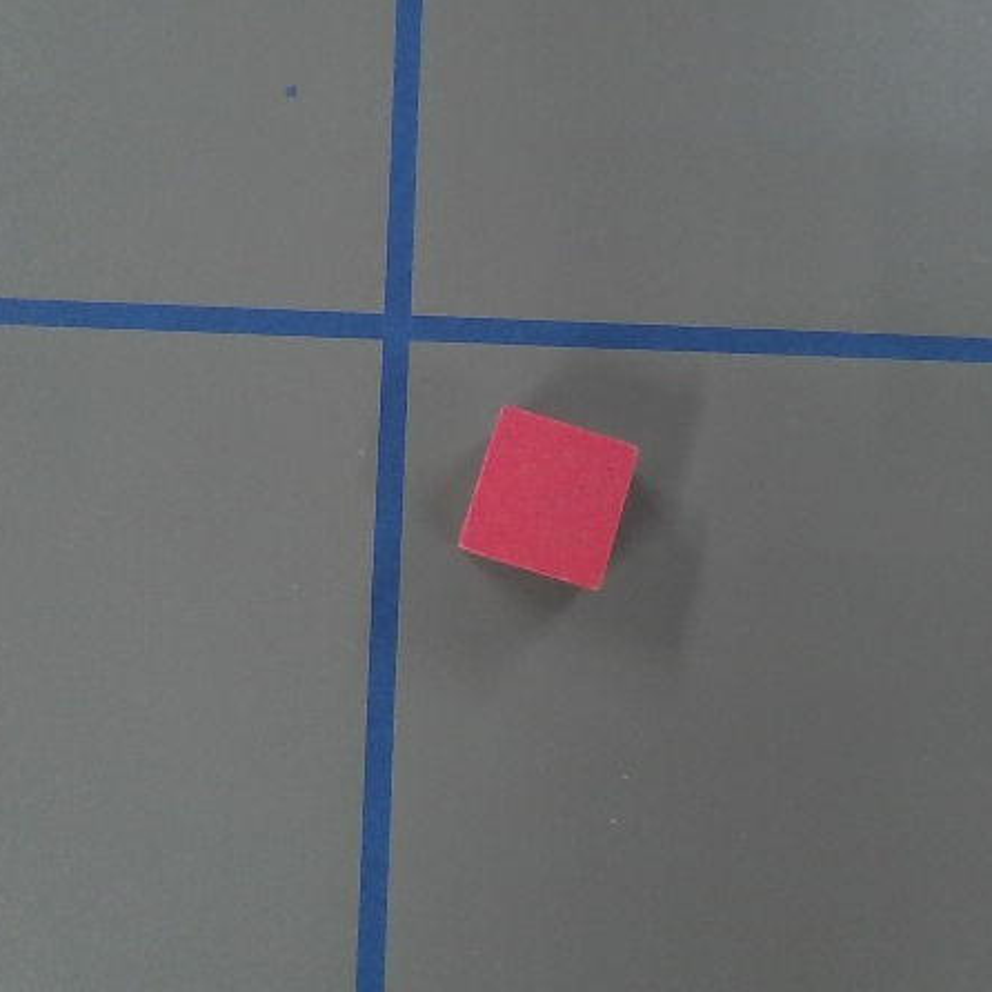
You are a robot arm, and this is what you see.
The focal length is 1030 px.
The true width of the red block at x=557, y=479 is 0.05 m.
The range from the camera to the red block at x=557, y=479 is 0.34 m.
